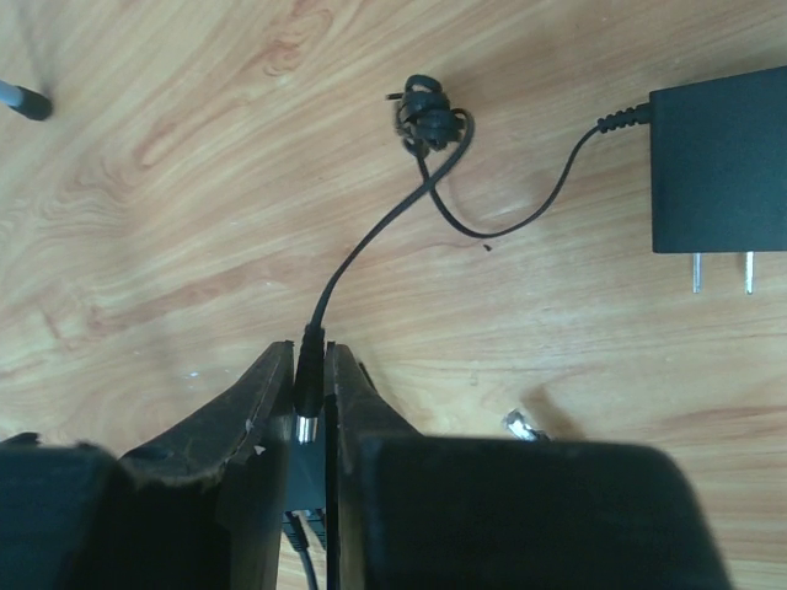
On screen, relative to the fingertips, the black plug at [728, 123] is higher.
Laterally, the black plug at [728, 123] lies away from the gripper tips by 115 millimetres right.
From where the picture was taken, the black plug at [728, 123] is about 140 millimetres away.
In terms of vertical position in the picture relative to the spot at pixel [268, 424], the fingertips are further up.
